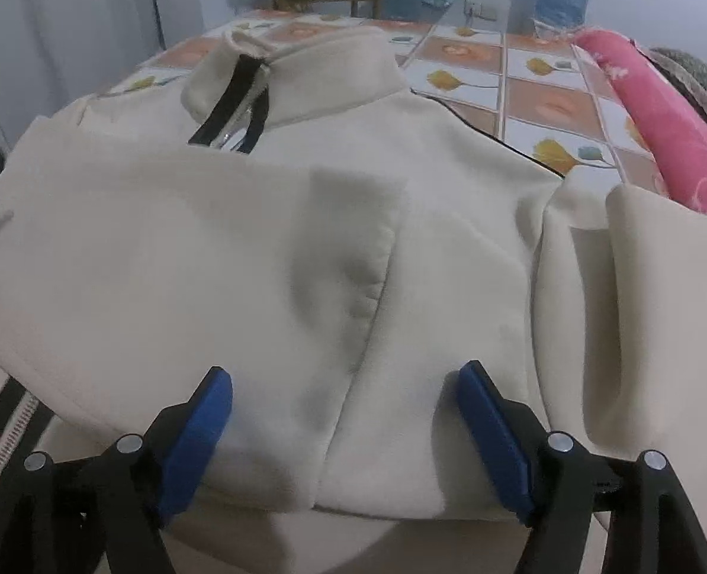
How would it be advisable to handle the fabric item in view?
Grip the fabric gently, avoiding the zipper.

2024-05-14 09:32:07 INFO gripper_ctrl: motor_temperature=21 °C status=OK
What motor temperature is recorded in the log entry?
The recorded motor temperature is 21 °C.

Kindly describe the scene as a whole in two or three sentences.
A pale garment with a raised collar and dark-edged zipper lies across a surface whose covering has a checked pattern of white and orange-brown squares with yellow motifs. Two black gripper jaws with blue pads reach in from the bottom of the view. A pink patterned item lies at the upper right, and pale surfaces are visible in the background.

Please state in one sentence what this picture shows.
The picture shows a cream garment with dark trim, partly folded on a surface with a patterned covering, with two blue-padded gripper jaws in front of it.

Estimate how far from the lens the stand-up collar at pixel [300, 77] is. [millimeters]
~200 mm

